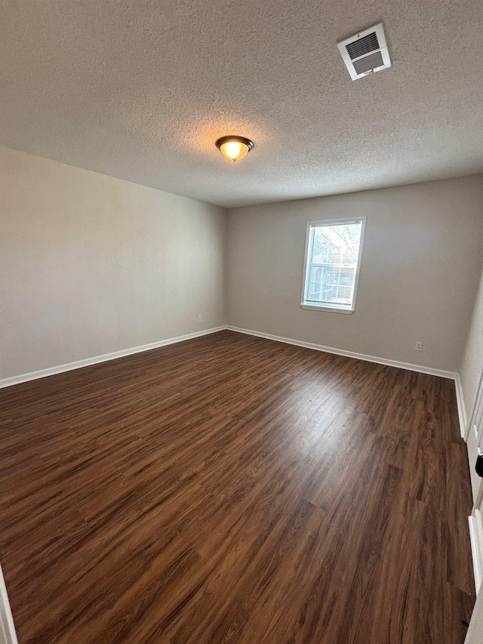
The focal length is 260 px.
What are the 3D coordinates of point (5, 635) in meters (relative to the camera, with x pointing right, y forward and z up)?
(-0.79, 0.86, -1.05)

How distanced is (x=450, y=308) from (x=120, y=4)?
4173mm

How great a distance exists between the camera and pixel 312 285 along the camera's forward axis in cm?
465

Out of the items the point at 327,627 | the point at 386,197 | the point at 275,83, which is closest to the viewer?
the point at 327,627

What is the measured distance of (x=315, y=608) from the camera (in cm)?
108

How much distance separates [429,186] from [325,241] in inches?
59.6

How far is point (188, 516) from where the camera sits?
1469 mm

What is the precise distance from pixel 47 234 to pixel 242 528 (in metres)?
3.63

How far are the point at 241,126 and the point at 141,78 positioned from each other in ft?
2.72

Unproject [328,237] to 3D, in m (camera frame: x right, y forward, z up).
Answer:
(1.48, 4.37, 1.44)

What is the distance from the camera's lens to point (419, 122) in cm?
201

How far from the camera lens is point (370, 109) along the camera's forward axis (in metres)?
1.87

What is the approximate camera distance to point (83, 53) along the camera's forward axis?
144 cm

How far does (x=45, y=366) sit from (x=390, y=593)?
384 cm

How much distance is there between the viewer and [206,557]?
1.26 meters

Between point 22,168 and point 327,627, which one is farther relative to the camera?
point 22,168

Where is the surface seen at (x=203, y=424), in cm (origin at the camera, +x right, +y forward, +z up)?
(-35, 233, -93)

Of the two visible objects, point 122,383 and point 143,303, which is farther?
point 143,303

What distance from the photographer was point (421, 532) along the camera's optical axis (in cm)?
141

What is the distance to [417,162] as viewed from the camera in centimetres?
277

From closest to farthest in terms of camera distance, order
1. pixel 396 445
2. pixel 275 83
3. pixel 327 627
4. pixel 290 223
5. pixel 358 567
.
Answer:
pixel 327 627
pixel 358 567
pixel 275 83
pixel 396 445
pixel 290 223

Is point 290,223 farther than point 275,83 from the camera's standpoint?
Yes

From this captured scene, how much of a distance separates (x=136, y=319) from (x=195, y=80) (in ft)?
10.8
